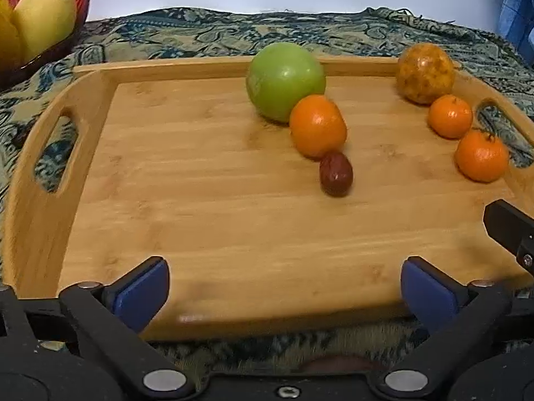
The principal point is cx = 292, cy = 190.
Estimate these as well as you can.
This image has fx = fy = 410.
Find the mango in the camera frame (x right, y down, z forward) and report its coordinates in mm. (-267, -161, 379)
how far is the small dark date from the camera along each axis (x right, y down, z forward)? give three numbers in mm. (30, 8, 252)
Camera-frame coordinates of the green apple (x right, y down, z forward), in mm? (-2, -55, 286)
